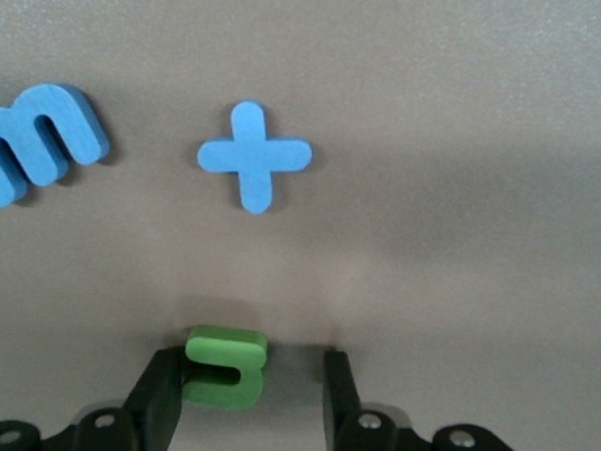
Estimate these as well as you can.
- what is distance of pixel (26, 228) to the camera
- Pixel (26, 228) sits about 5.6 inches away.
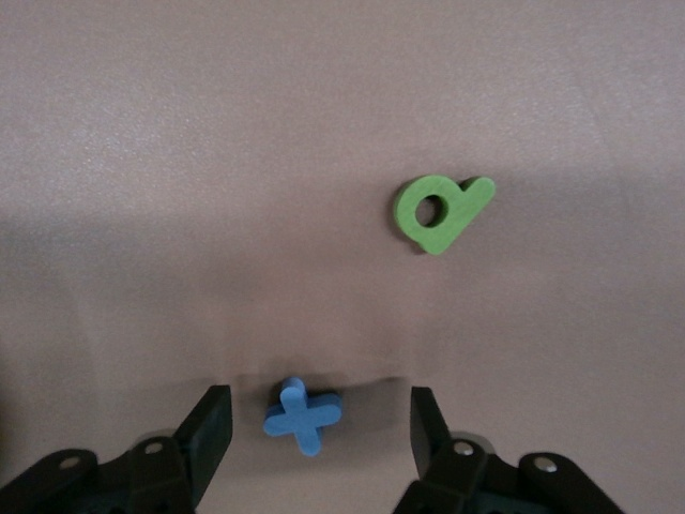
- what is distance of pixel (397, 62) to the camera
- Pixel (397, 62) sits about 5.5 inches away.
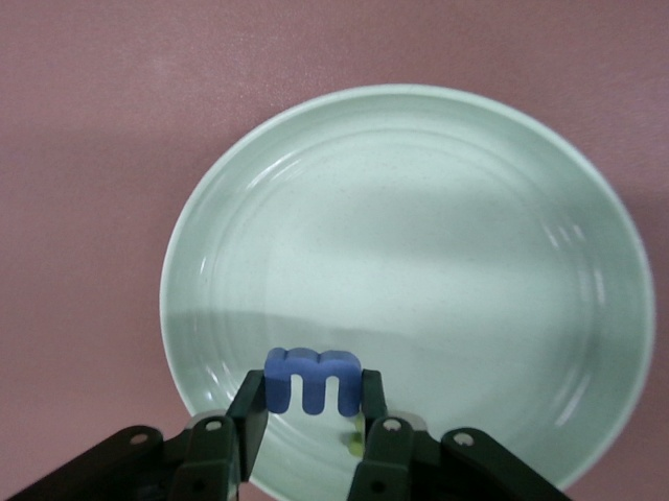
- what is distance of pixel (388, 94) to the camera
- Pixel (388, 94) sits about 5.7 inches away.
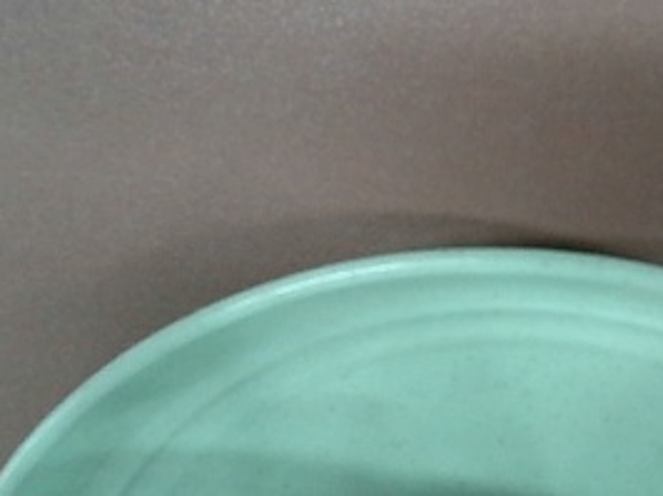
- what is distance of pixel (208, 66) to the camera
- Pixel (208, 66) sits about 6.3 inches away.
